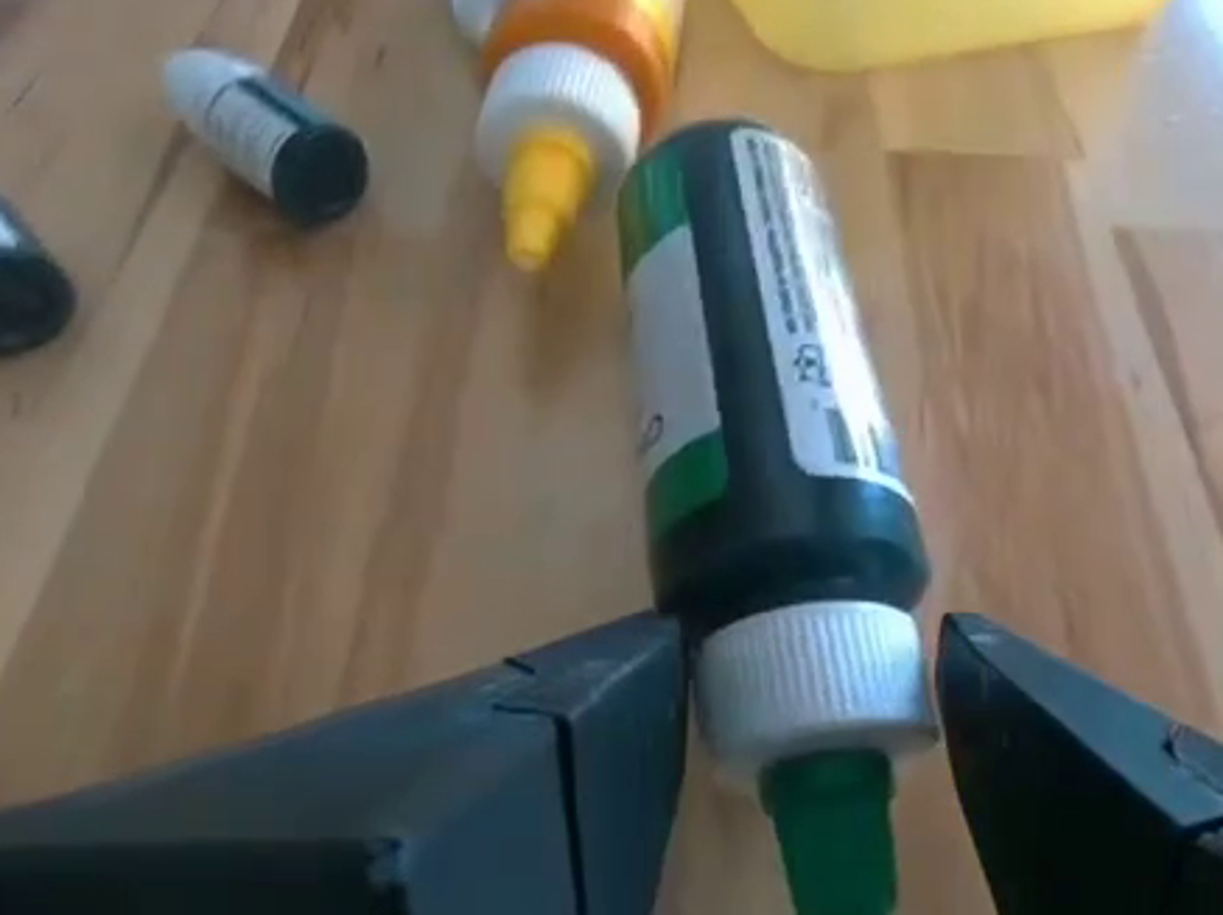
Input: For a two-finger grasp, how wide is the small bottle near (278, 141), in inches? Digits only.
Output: 0.7
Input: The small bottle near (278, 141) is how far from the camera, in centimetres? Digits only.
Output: 15.8
